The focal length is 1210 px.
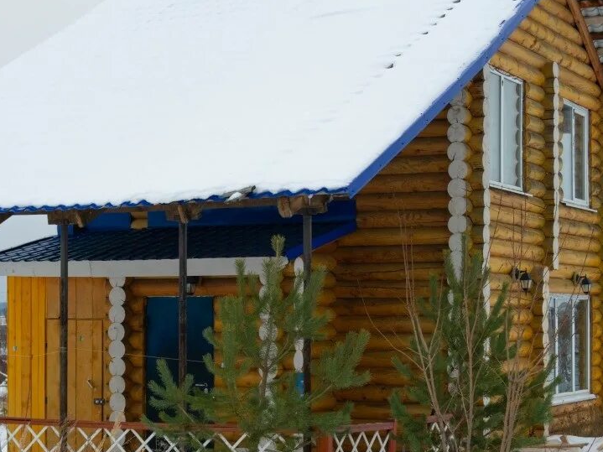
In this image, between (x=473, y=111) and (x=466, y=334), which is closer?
(x=466, y=334)

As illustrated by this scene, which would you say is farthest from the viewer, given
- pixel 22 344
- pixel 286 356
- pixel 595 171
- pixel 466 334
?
pixel 595 171

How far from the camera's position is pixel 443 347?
41.7 ft

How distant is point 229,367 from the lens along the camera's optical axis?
952 cm

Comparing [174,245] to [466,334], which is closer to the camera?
[466,334]

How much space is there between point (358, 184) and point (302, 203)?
1.82 ft

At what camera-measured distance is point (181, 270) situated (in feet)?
35.0

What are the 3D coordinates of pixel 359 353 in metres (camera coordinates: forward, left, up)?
(9.87, -0.47, -1.03)

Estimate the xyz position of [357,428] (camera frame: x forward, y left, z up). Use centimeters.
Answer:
(1084, -50, -181)

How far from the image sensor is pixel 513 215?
47.3 ft

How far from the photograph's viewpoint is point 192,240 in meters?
13.4

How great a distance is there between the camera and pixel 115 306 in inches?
531

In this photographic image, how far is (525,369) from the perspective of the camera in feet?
33.1

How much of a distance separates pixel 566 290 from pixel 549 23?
141 inches

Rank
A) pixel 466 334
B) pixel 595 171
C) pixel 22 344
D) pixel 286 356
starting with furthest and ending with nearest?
1. pixel 595 171
2. pixel 22 344
3. pixel 286 356
4. pixel 466 334

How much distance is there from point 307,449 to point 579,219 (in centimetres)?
780

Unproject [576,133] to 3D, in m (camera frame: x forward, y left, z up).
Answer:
(17.24, -3.86, 1.29)

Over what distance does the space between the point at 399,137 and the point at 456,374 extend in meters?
2.21

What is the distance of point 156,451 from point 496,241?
4.52 metres

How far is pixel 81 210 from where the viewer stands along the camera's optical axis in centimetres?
1121

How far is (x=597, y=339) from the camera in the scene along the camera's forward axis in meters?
17.7

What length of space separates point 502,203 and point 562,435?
280cm

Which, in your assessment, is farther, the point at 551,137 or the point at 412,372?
the point at 551,137
